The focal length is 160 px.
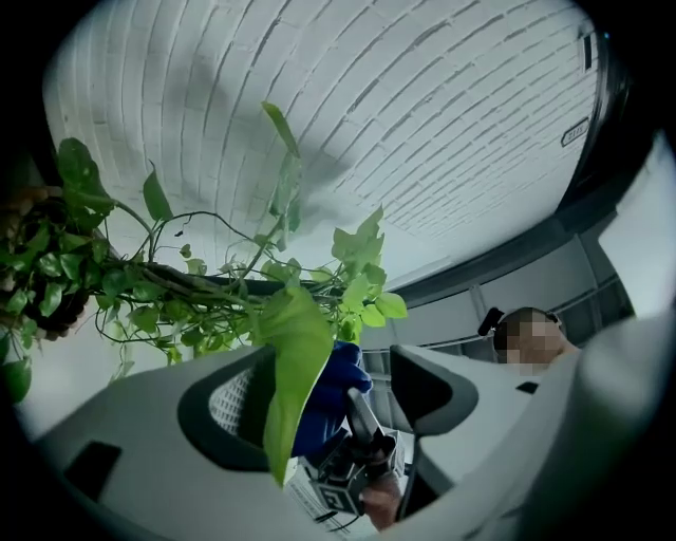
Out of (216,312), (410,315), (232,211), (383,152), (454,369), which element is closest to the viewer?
(454,369)

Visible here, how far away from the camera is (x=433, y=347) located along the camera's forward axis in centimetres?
185.8

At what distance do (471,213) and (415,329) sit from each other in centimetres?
179.7

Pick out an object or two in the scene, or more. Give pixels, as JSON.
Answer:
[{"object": "cloth", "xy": [335, 386]}, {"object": "leaf", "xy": [288, 358]}]

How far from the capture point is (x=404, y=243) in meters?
1.070

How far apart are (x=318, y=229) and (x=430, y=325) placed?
2044 millimetres

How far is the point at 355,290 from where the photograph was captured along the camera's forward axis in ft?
1.678

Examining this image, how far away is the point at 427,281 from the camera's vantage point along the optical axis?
2.390 m

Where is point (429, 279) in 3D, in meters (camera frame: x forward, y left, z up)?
(2.363, -1.510, -0.142)

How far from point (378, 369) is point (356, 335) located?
312.5cm

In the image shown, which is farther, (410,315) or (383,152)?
(410,315)

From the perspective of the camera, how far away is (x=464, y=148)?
1.350 feet

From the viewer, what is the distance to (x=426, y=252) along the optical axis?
4.214ft

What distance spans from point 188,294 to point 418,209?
3.233ft

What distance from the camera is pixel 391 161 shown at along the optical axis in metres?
0.474

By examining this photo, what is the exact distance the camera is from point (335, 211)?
0.676 m

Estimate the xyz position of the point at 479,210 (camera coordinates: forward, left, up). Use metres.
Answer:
(0.786, -0.918, 0.386)

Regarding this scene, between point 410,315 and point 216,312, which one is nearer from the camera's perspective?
point 216,312
